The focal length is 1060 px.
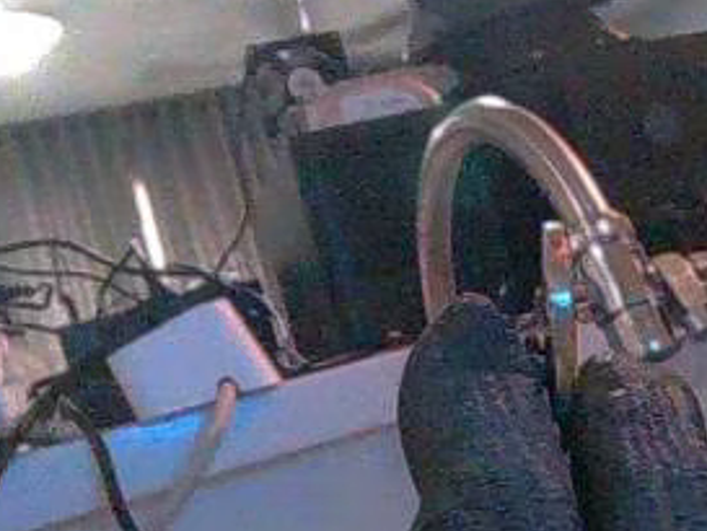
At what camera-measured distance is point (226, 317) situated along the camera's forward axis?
50.8cm

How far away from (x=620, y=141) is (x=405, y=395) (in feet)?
1.92

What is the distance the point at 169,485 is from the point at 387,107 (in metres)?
0.31

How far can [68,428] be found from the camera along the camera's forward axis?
51.2cm

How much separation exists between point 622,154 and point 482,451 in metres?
0.60

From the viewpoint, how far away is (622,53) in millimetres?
666

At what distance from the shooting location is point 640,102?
658 millimetres

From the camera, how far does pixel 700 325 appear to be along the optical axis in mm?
313

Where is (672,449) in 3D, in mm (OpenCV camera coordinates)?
(23, 14, 74)

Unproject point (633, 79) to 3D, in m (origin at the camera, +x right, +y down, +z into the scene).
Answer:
(0.179, -0.119, 0.662)

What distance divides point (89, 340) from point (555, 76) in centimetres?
32.9

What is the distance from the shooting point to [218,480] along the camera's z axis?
1.638ft

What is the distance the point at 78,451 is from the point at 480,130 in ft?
0.79

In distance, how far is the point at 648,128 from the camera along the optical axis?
0.65 m

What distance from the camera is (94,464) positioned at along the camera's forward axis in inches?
19.48

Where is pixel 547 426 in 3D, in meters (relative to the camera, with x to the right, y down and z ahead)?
(0.015, 0.013, 0.080)

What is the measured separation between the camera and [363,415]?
0.52 m
